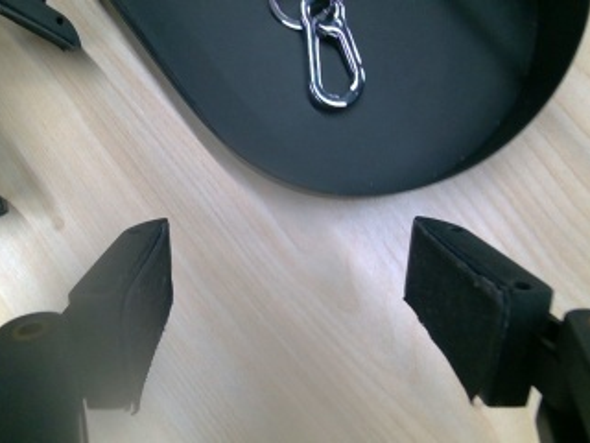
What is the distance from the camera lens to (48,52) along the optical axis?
175 mm

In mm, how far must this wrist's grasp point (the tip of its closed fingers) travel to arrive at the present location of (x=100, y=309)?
58

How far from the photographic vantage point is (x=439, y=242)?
0.09 m

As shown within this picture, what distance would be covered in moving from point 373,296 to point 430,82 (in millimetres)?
94

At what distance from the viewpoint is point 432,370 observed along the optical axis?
0.17 metres

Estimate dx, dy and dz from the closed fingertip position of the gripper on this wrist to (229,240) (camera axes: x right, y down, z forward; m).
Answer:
(-0.027, 0.002, 0.062)

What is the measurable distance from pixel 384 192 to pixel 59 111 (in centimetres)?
15.1

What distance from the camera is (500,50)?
0.574 ft

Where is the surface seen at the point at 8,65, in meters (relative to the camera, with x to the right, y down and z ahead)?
(-0.135, -0.074, 0.175)

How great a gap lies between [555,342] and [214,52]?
161 mm

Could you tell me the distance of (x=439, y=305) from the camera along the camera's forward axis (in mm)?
90

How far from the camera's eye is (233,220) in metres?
0.17

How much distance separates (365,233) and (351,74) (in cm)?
6.8

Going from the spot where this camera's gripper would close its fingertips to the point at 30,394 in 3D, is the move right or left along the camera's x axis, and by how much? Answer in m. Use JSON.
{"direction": "left", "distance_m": 0.033}

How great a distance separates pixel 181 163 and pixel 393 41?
105mm

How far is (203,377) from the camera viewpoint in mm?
173

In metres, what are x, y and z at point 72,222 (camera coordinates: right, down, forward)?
(-0.102, 0.000, 0.174)

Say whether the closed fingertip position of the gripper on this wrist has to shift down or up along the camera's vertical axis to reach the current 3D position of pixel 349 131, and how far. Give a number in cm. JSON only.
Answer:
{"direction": "up", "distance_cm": 4.5}

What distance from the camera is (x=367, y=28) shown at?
175mm

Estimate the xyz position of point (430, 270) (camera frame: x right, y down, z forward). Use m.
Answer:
(0.030, 0.011, 0.094)

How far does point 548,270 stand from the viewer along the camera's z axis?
0.18 metres

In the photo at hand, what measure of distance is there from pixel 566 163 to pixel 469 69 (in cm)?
5.6
